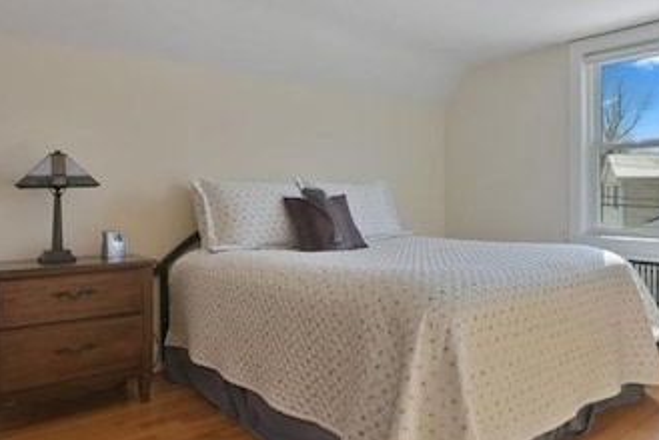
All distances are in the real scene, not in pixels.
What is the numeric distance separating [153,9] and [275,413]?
2.05 m

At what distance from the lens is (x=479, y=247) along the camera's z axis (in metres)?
2.63

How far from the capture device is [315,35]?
3.27 m

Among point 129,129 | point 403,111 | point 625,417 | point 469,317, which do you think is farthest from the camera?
point 403,111

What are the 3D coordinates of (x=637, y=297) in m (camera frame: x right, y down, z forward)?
(1.41, 0.35, 2.20)

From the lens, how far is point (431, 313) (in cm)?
151

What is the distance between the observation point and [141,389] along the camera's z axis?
269cm

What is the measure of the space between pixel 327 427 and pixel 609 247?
2.40 meters

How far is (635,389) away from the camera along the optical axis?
2.31 meters

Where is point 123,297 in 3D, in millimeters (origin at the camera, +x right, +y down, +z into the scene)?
(-909, 347, 2610)

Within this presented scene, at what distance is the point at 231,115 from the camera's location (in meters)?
3.39

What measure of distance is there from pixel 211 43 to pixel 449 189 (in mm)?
2272

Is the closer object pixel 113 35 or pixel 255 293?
pixel 255 293

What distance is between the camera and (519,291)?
1.72m

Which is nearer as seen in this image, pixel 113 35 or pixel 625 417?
pixel 625 417

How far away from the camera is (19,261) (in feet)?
9.09

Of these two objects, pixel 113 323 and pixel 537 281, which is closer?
pixel 537 281

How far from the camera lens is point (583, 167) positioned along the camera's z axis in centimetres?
336

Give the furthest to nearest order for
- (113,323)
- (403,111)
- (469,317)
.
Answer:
(403,111) > (113,323) > (469,317)

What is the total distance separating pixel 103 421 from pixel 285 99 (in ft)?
6.92

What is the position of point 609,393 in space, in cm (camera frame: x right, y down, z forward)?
(119, 73, 206)

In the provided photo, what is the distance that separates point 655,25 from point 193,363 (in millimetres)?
3251

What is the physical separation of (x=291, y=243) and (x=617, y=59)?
2.41 m
